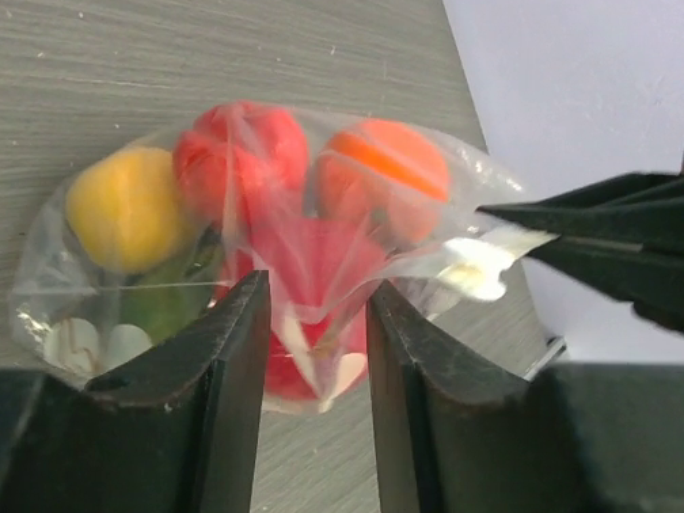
If the red fruit at x=239, y=160 and the yellow fruit at x=128, y=220 swapped places, which one would move leftward in the picture, the yellow fruit at x=128, y=220 or the red fruit at x=239, y=160?
=> the red fruit
Working leftmost-first in the camera view, which should be grasped before the other, the red fruit at x=239, y=160 or the yellow fruit at x=128, y=220?
=> the yellow fruit
